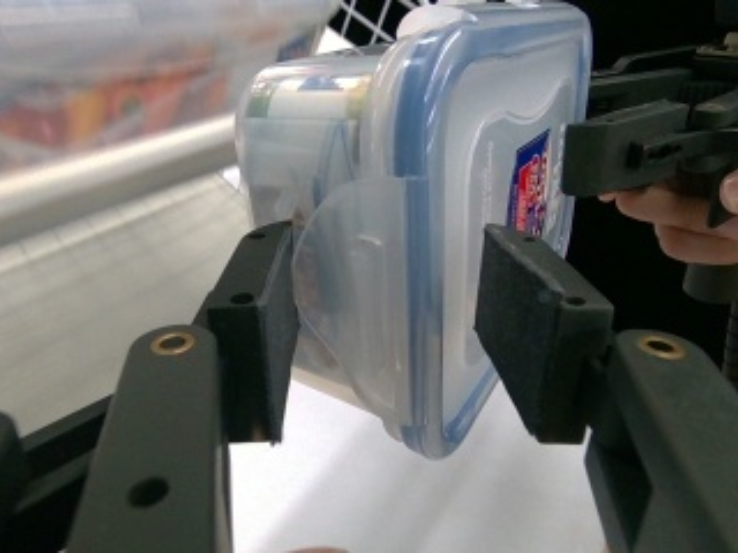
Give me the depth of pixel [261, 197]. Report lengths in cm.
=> It's roughly 13.4 cm from the lens.
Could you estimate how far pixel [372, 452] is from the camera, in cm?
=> 37.4 cm, roughly.
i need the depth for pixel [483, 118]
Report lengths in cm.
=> The camera is 11.8 cm from pixel [483, 118].
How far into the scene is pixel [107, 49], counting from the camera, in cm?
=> It's about 14.5 cm away.
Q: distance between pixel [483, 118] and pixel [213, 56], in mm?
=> Roughly 113 mm.
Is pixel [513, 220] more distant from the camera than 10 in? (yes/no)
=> No
